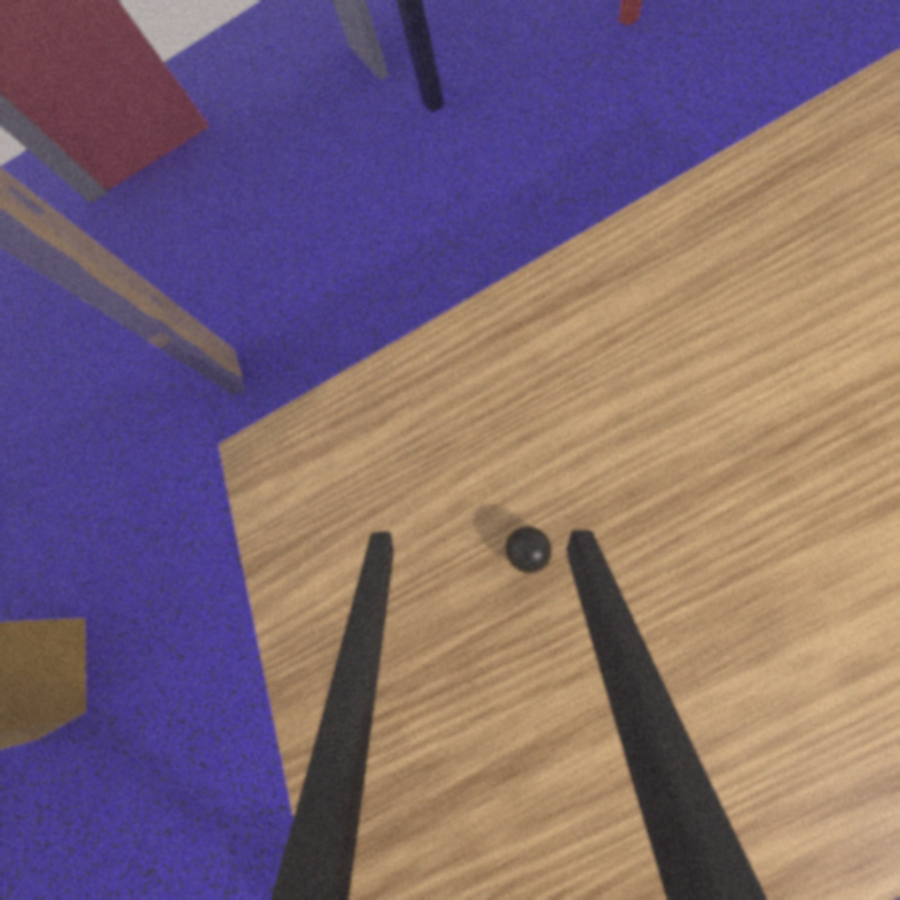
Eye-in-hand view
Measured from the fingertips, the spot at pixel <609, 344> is 13.2 inches away.
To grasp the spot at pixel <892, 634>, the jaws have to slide right.
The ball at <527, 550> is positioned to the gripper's right.
